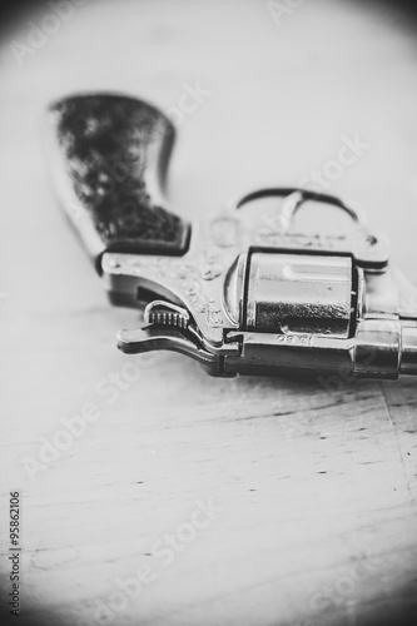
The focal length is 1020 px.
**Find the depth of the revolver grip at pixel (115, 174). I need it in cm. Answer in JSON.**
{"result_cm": 31.3}

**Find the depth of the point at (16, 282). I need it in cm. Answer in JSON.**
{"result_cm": 33.2}

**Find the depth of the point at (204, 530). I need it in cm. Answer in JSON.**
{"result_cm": 27.6}

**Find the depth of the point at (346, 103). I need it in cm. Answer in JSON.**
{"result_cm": 38.4}

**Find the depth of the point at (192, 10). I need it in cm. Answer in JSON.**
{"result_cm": 42.0}

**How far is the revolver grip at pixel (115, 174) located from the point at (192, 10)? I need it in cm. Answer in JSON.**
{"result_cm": 13.7}

